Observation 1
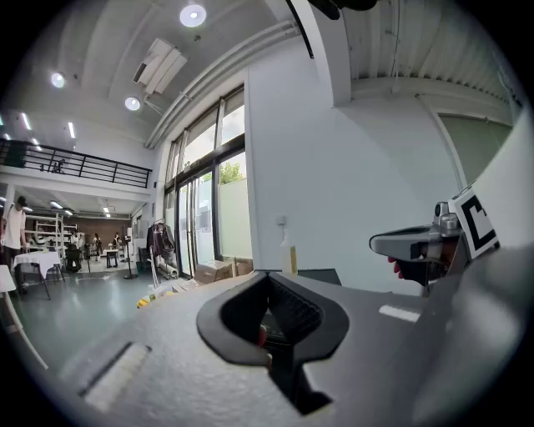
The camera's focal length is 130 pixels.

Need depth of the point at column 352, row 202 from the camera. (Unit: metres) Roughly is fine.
0.9 m

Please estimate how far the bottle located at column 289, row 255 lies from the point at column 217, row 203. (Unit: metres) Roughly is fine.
1.8 m

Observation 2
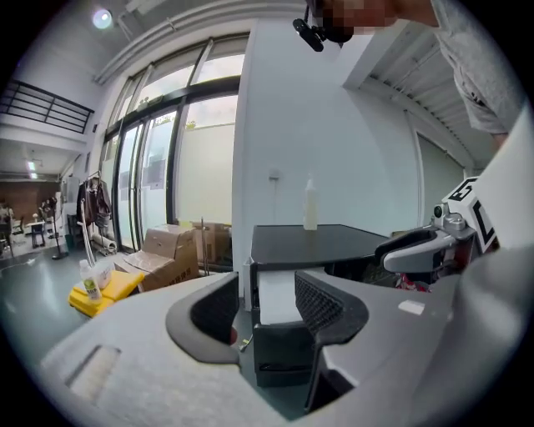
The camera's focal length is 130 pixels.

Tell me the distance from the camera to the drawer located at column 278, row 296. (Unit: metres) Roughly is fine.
0.2 m

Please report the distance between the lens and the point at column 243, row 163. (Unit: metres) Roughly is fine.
1.1 m

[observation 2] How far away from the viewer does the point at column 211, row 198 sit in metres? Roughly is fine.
1.4 m

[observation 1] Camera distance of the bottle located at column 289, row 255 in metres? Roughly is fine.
0.7 m

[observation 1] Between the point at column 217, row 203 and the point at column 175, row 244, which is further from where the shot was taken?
The point at column 175, row 244

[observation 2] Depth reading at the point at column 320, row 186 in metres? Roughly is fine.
1.1 m

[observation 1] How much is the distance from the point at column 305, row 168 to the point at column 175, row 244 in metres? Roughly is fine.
3.4 m

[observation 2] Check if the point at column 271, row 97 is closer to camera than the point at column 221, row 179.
Yes

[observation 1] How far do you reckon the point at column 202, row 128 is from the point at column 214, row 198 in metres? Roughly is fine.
2.3 m

